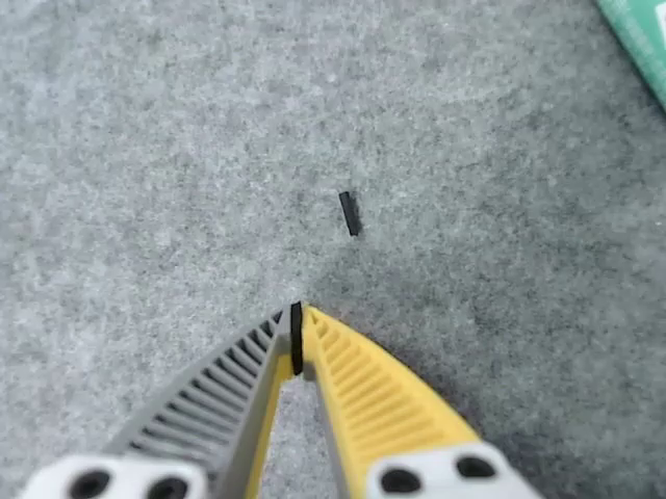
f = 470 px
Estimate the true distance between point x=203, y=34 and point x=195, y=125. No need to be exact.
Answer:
3cm
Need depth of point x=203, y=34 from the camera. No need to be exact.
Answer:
15cm
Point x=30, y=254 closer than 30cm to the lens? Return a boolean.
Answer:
true
